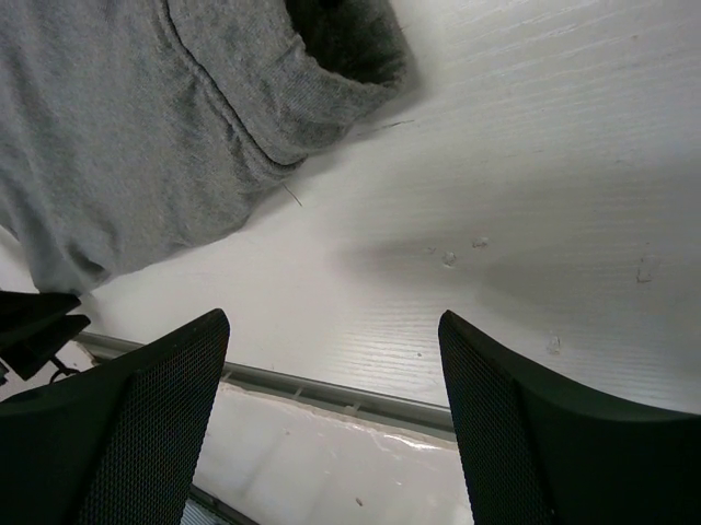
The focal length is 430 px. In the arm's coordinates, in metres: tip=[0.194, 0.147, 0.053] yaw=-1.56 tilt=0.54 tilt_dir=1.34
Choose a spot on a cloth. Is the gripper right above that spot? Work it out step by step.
Cloth: at (151, 114)
Spot straight below the gripper: (390, 245)
Error right in the image ~ -0.101 m
Error up in the image ~ 0.041 m
Image right, in the arm's axes = (cos(yaw), sin(yaw)) = (cos(-1.56), sin(-1.56)) = (0.011, -1.000)
Image up, in the arm's axes = (-sin(yaw), cos(yaw)) = (1.000, 0.011)
Move = error right * image right + error up * image up = -0.101 * (0.011, -1.000) + 0.041 * (1.000, 0.011) = (0.040, 0.101) m
New position = tip + move = (0.194, 0.147) + (0.040, 0.101) = (0.234, 0.248) m
Length of the move = sqrt(0.040**2 + 0.101**2) = 0.109 m
Lined up (within 0.02 m)? 0.109 >= 0.02, so no
